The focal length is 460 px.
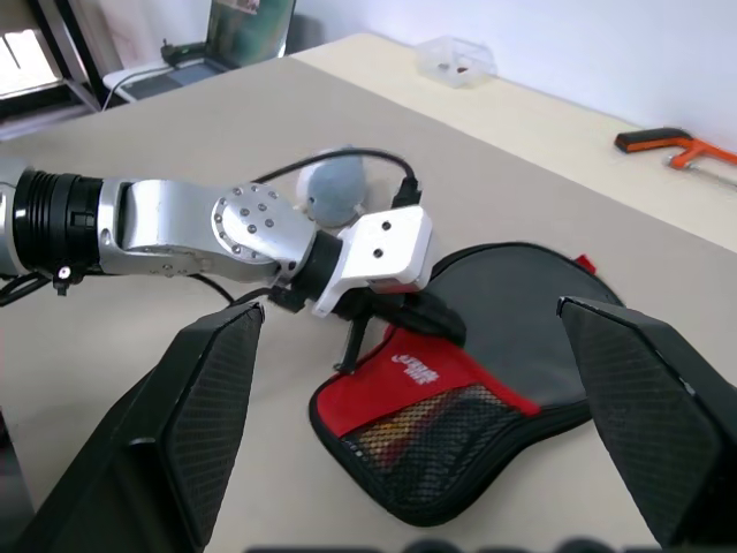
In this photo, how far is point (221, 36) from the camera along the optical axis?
1.16m

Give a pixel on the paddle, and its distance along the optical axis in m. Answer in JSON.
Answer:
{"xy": [404, 434], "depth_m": 0.297}

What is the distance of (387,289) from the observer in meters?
0.29

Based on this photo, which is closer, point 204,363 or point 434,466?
point 204,363

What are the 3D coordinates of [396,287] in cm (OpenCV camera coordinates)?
(2.1, 0.7, 28.1)

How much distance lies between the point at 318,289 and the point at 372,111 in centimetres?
46.4

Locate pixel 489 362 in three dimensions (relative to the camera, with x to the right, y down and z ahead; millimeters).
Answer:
(95, 64, 339)

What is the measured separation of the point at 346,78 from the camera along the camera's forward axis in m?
0.76

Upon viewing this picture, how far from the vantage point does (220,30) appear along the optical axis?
115.9cm

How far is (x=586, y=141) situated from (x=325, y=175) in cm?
37.8

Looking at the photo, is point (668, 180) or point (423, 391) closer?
point (423, 391)

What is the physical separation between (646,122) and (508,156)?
0.24 m

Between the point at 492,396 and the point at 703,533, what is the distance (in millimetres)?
259

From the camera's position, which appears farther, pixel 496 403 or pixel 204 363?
pixel 496 403

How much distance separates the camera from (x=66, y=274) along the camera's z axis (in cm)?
25.3

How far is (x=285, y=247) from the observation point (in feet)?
0.92

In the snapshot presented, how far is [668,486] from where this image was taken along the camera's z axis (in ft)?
0.23

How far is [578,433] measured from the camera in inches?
12.12
